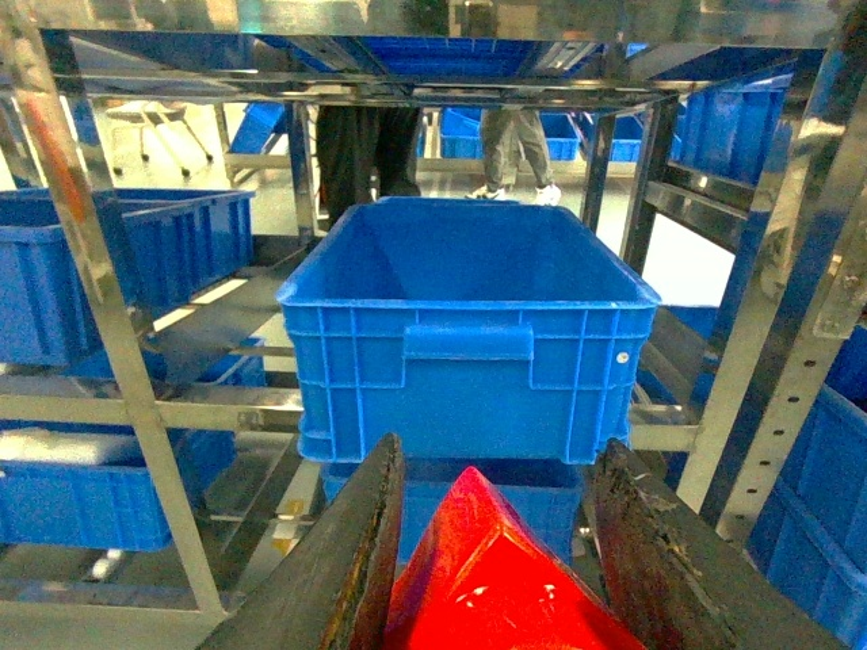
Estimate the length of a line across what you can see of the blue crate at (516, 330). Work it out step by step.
Actual size ≈ 30.7 cm
Edges: (287, 329), (649, 331)
Apparent size = √((649 - 287)² + (331 - 329)²) = 362 px
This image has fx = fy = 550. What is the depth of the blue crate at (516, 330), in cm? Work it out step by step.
Depth = focal length · actual size / apparent size = 550 · 30.7 / 362 = 46.6 cm
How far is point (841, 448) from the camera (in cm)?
66.1
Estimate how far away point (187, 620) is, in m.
0.85
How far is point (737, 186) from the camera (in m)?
0.88
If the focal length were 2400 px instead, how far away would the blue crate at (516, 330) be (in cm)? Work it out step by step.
Depth = focal length · actual size / apparent size = 2400 · 30.7 / 362 = 203.5 cm
